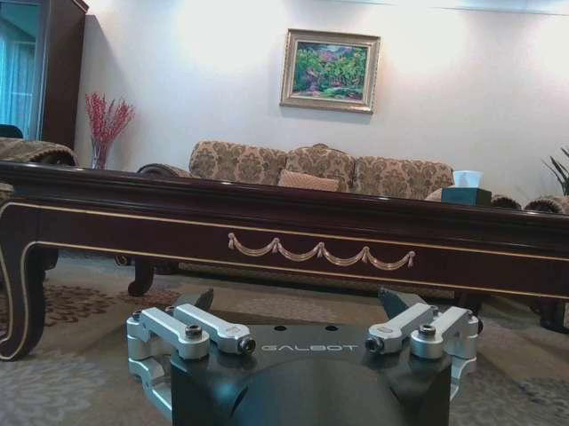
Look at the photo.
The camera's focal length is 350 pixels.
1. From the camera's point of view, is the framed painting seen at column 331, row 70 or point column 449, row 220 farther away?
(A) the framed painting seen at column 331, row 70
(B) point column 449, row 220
A
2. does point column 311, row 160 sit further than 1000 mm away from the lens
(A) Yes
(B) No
A
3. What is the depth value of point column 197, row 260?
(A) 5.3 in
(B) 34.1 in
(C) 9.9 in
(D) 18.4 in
B
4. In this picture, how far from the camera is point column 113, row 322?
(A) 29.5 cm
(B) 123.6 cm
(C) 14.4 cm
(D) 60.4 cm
B
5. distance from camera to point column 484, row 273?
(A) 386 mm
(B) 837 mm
B
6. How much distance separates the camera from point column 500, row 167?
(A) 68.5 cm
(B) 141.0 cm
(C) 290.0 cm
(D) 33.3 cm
C
